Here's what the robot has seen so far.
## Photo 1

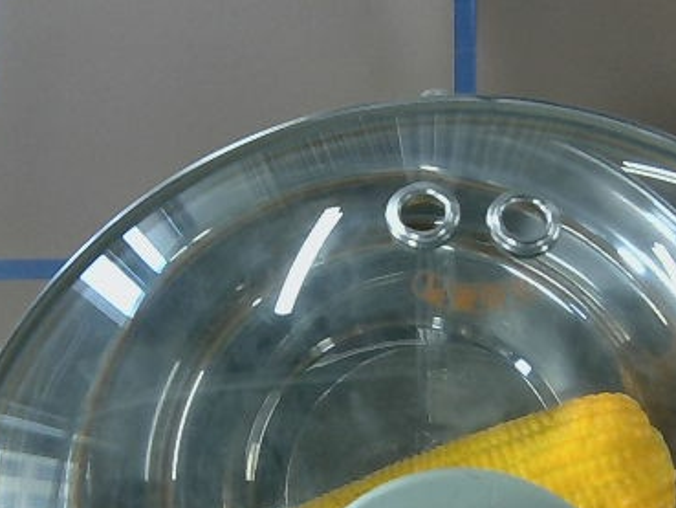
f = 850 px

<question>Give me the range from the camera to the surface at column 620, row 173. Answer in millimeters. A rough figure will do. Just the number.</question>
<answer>212</answer>
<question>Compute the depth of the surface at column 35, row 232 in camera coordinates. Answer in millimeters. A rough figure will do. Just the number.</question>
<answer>421</answer>
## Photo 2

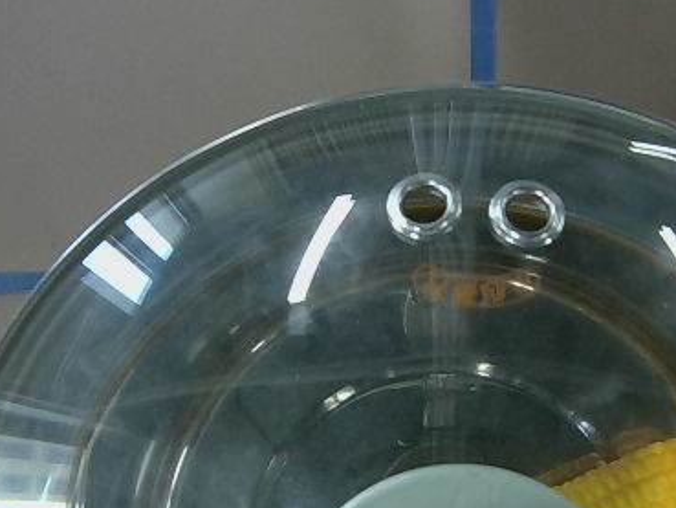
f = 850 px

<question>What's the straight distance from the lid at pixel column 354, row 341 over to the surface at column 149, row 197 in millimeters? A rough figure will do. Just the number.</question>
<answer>72</answer>
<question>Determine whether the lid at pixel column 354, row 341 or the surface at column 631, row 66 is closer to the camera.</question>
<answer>lid at pixel column 354, row 341</answer>
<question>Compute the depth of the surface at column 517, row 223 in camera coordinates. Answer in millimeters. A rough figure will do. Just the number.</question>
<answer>230</answer>
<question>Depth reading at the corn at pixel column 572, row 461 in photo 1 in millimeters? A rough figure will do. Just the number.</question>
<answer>230</answer>
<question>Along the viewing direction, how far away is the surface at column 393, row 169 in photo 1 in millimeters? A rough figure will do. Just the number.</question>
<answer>227</answer>
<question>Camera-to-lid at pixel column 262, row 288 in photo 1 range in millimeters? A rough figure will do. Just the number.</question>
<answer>243</answer>
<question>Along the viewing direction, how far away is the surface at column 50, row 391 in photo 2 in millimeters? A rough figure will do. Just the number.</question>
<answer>221</answer>
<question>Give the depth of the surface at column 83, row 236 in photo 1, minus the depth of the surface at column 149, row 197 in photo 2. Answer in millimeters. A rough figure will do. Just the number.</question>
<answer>195</answer>
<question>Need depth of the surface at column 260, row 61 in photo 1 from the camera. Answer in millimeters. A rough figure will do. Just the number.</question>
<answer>419</answer>
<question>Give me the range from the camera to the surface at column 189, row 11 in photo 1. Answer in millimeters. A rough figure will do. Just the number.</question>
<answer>430</answer>
